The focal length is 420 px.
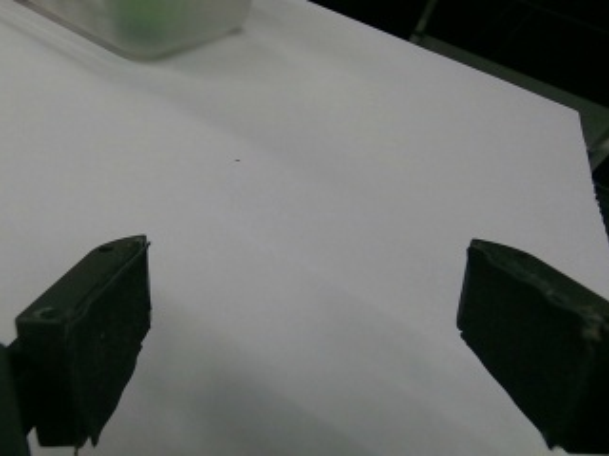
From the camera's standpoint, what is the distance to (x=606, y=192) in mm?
1781

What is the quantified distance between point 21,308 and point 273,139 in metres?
0.147

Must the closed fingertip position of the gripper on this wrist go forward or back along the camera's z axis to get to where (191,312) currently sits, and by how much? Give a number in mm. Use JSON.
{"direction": "forward", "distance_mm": 24}

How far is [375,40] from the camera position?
400mm

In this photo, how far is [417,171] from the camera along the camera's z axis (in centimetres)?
24.3

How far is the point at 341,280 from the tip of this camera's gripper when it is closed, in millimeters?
58

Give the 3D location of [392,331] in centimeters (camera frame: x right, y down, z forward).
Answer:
(3.2, 3.8, 15.6)

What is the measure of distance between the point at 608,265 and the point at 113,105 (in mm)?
269

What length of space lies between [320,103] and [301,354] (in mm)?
185

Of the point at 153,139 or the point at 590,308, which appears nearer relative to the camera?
the point at 590,308

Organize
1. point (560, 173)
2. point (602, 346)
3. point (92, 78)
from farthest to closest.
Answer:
point (560, 173) → point (92, 78) → point (602, 346)

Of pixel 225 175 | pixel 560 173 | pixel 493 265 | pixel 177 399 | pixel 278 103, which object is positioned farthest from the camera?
pixel 560 173

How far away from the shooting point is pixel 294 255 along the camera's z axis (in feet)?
0.554

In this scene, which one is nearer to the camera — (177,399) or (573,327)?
(573,327)

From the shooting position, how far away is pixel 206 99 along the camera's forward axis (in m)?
0.238

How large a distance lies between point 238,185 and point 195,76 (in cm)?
10.5

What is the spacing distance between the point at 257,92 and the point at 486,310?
0.211m

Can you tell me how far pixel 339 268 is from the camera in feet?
0.561

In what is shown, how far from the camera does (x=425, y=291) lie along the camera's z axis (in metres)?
0.176

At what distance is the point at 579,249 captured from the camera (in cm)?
23.0

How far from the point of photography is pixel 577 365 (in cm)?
7.0

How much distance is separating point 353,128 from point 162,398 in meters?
0.196

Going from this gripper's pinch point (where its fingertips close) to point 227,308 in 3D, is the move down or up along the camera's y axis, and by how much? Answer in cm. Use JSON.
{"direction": "down", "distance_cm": 2.2}

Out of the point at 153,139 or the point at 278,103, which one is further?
the point at 278,103

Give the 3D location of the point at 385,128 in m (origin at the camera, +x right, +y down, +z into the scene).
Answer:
(0.051, -0.064, 0.273)

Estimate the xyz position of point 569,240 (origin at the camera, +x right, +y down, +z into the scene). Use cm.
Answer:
(14.1, 0.7, 23.4)

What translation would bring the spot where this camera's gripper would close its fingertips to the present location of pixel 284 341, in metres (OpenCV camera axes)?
(-0.005, 0.032, 0.027)
